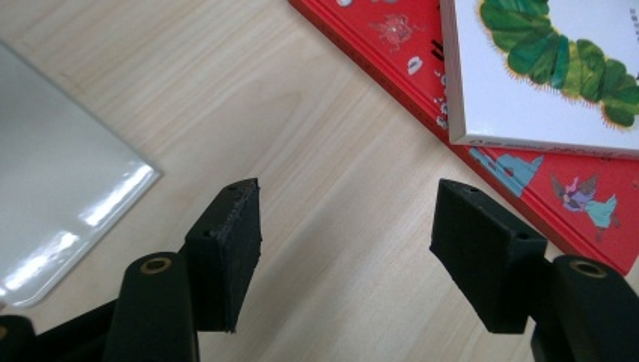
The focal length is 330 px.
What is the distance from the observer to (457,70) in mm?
177

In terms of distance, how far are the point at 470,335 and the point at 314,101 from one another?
0.489ft

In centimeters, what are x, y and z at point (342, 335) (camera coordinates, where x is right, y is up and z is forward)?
(1.1, -7.5, 15.9)

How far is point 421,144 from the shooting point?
18.8 cm

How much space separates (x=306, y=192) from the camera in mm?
173

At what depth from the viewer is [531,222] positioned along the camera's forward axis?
0.183 m

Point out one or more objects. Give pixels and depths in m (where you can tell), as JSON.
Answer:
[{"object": "clear plastic sheet", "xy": [61, 181]}, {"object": "red book", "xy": [528, 162], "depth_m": 0.182}, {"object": "white caterpillar book", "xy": [520, 83], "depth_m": 0.176}]

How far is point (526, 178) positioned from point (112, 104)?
0.227 metres

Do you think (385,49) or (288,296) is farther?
(385,49)

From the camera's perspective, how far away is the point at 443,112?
0.600ft

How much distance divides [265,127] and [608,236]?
196 mm

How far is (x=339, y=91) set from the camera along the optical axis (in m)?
0.190

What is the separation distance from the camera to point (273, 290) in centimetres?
15.9

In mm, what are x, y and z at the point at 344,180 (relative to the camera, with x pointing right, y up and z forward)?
(13, 1, 177)

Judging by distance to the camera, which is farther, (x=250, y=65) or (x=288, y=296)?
(x=250, y=65)

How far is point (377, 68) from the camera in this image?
0.185 meters

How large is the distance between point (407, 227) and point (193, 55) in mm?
152
